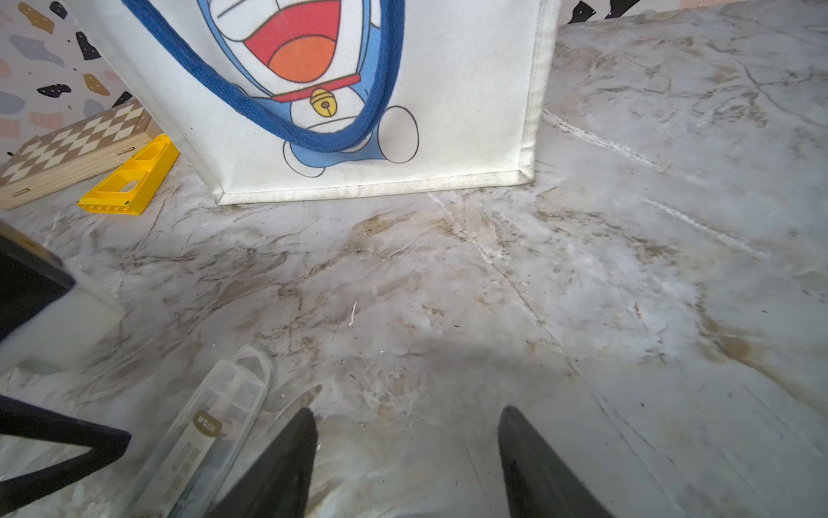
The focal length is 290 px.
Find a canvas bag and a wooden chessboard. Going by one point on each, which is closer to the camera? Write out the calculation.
Canvas bag: pixel (470, 89), depth ~ 19.5 cm
Wooden chessboard: pixel (67, 152), depth ~ 40.3 cm
Compare the depths: 19.5 < 40.3
Closer: canvas bag
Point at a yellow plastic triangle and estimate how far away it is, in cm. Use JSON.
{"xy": [133, 180], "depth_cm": 37.5}
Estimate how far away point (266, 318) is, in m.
0.222
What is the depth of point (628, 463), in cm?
13.5
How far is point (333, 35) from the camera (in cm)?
18.0
